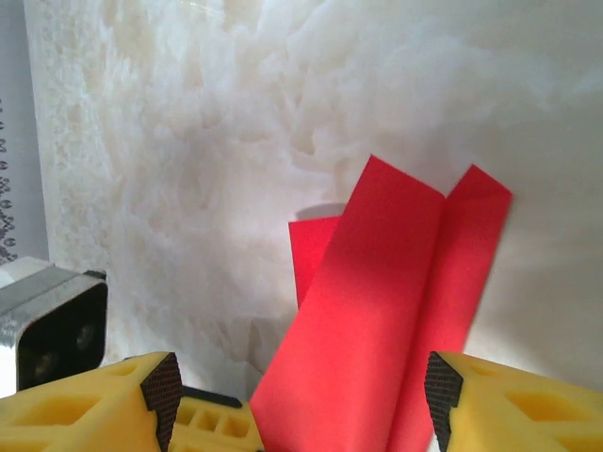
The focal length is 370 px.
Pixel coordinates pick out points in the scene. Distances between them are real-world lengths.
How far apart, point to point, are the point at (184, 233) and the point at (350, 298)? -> roughly 5.8 inches
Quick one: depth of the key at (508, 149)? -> I can't see the key here.
